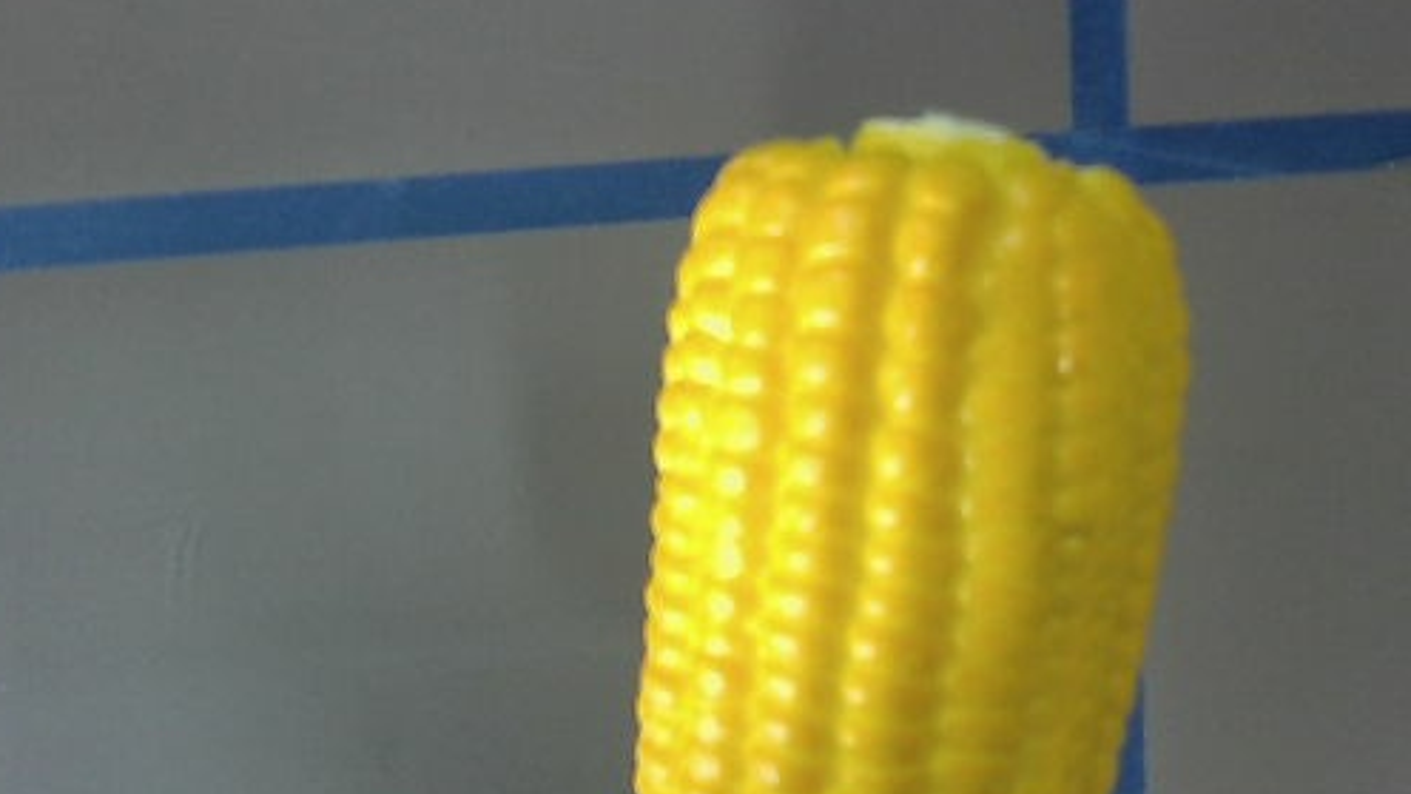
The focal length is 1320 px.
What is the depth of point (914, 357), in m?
0.116
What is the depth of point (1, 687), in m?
0.218
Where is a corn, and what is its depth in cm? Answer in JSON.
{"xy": [925, 362], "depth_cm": 11.6}
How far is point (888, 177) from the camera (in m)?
0.119
